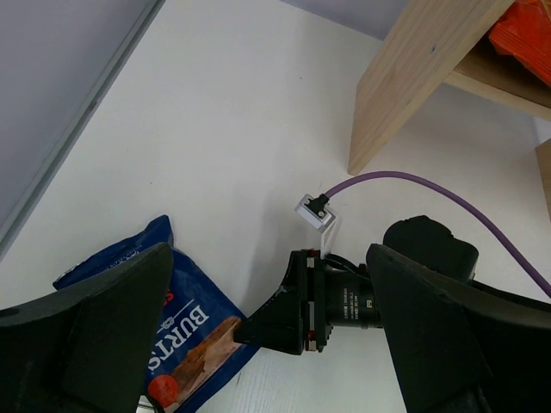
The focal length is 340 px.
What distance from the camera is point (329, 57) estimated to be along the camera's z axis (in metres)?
0.622

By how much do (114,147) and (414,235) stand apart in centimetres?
38.5

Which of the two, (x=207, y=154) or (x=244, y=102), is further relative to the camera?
(x=244, y=102)

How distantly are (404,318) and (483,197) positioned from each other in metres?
0.555

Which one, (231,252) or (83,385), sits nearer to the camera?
(83,385)

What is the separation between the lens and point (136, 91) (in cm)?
48.9

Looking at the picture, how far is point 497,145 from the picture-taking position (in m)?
0.633

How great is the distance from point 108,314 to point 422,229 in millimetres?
241

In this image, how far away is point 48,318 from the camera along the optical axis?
2.72 inches

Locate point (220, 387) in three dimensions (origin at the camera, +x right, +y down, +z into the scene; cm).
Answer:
(-5.8, 18.4, 34.5)

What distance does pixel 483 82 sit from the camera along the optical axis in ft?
1.098

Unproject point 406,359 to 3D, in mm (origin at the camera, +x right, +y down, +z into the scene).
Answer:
(43, 49, 110)

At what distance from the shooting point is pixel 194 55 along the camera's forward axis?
545 mm

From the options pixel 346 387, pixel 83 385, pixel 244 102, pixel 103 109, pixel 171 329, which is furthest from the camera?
pixel 244 102

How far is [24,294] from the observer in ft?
1.147

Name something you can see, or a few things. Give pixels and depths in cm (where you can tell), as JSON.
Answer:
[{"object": "purple cable", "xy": [448, 194]}, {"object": "bag", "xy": [196, 312], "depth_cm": 36.3}, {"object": "shelf side panel", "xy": [413, 77], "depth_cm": 37.9}]

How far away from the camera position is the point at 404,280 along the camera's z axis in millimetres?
112

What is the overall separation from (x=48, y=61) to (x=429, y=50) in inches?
17.32
